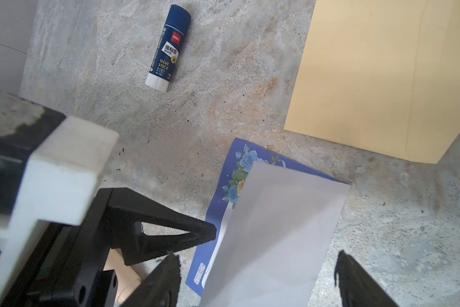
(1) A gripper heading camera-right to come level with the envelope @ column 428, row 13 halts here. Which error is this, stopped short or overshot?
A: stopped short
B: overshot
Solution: A
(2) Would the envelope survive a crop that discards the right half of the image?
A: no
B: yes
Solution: A
